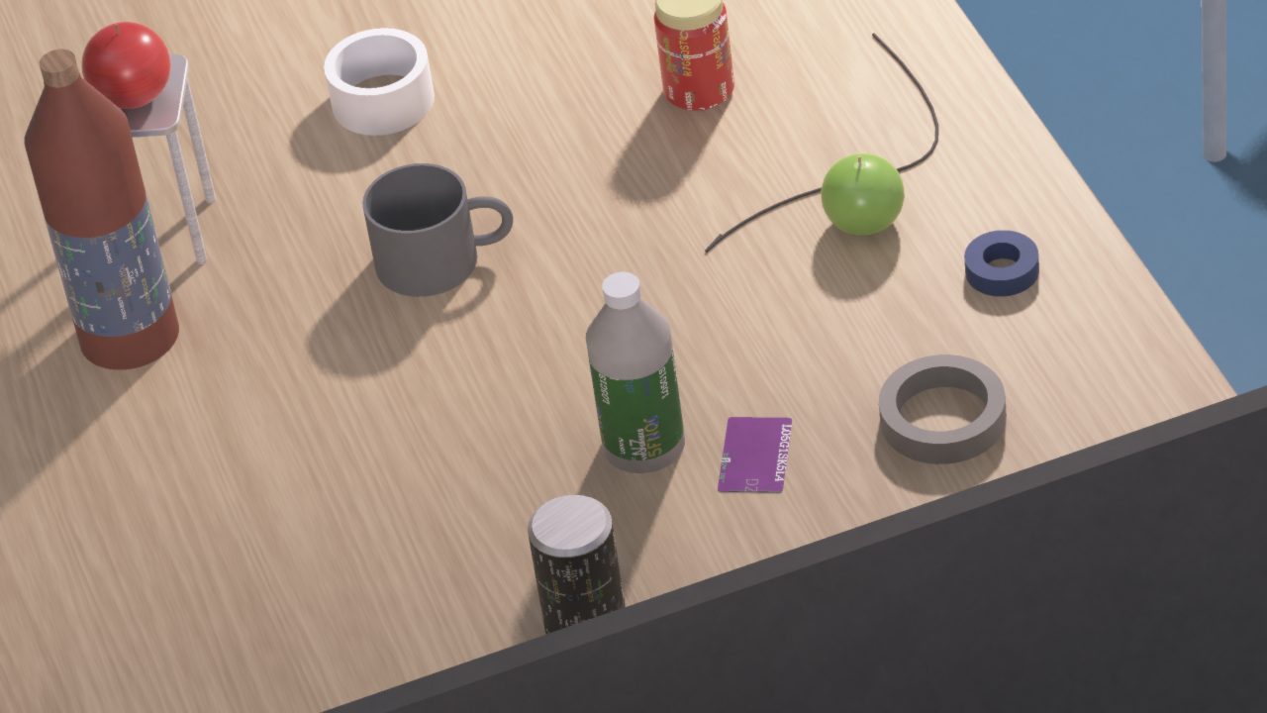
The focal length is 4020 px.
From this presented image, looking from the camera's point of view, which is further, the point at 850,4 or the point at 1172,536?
the point at 850,4

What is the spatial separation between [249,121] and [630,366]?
0.623 metres

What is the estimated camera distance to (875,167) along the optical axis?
11.352 ft

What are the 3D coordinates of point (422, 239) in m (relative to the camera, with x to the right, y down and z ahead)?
(-0.182, -0.101, 3.452)

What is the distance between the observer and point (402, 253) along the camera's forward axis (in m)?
3.465

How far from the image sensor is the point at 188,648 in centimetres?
322.6

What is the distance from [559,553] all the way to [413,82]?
69.1 centimetres

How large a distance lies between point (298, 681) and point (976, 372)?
617 millimetres

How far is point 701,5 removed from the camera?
11.721 feet

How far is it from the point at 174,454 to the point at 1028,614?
0.810m

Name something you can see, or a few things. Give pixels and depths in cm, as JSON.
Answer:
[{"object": "bottle", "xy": [634, 379], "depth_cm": 324.1}]

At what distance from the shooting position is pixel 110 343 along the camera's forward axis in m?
3.449

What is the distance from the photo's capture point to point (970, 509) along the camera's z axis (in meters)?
2.864

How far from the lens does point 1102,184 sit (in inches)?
185.34

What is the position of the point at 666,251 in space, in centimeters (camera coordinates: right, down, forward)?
(2.9, -9.2, 350.8)

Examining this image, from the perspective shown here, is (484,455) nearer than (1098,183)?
Yes

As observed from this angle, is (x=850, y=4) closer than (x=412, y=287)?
No

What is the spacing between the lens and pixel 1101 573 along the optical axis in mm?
2960
